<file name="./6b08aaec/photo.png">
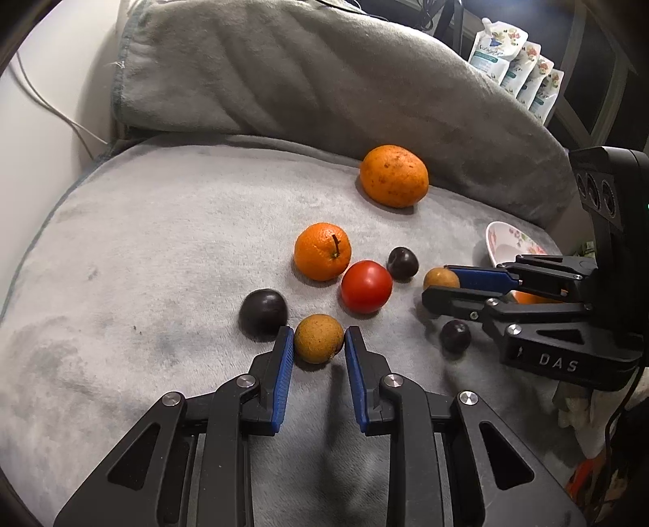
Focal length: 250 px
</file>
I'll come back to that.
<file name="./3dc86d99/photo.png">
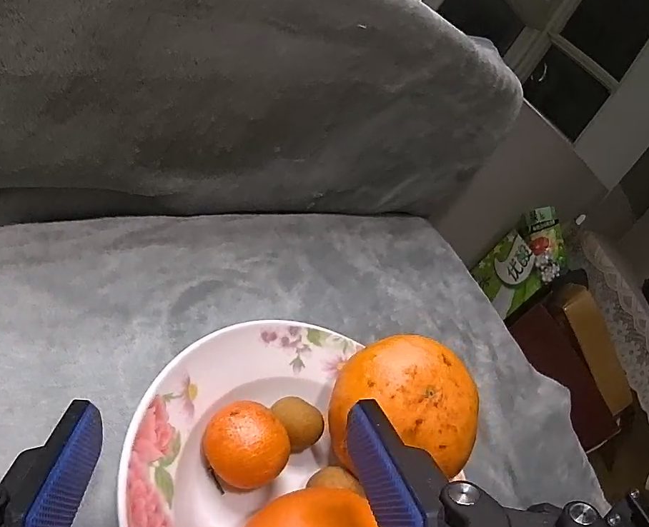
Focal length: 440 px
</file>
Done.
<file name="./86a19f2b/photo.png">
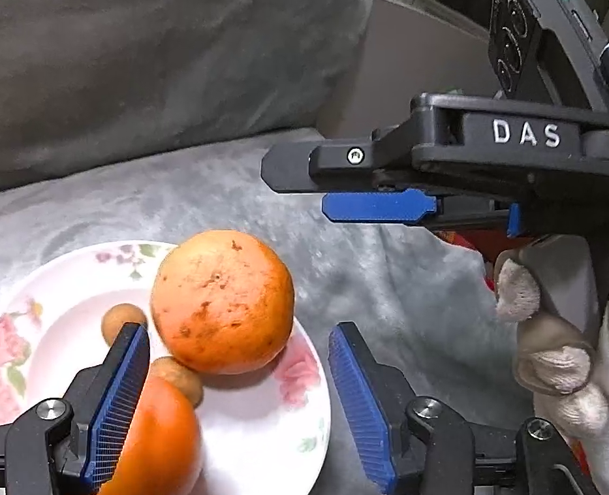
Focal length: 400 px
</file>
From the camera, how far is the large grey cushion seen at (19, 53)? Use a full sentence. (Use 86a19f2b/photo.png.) The z-distance from the camera to the large grey cushion seen at (19, 53) is 175 mm.
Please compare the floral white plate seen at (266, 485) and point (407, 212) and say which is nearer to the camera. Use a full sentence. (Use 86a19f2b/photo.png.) Looking at the floral white plate seen at (266, 485) and point (407, 212), the camera sits closer to the floral white plate seen at (266, 485).
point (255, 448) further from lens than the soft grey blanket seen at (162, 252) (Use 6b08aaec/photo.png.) No.
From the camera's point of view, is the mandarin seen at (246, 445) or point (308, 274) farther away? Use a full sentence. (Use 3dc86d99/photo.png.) For point (308, 274) versus the mandarin seen at (246, 445), the deeper object is point (308, 274).
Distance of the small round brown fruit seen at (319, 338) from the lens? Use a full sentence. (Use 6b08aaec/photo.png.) The distance from the camera to the small round brown fruit seen at (319, 338) is 115 mm.
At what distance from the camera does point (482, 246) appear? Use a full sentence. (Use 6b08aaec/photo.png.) Along the camera's viewing axis, point (482, 246) is 251 mm out.
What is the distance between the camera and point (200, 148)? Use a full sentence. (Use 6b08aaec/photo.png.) Point (200, 148) appears at a camera distance of 237 mm.
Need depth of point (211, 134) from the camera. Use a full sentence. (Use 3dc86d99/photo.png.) Point (211, 134) lies at roughly 234 mm from the camera.
